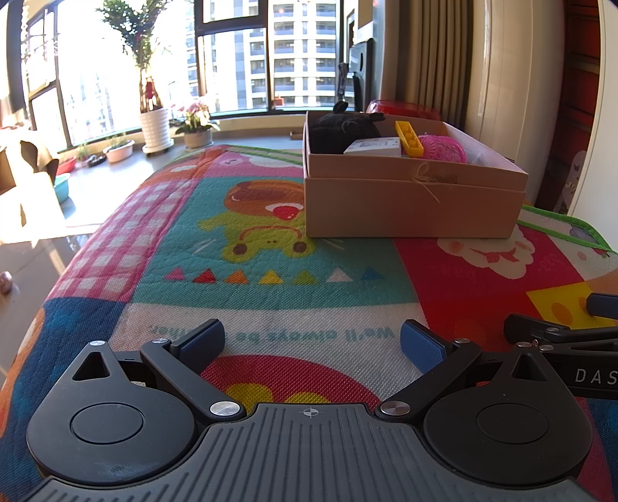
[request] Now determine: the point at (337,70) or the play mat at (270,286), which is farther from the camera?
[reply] The point at (337,70)
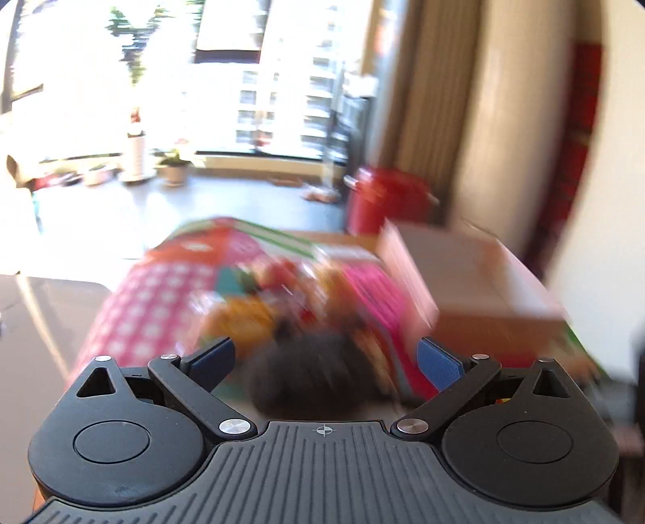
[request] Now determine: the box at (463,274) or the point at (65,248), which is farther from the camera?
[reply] The point at (65,248)
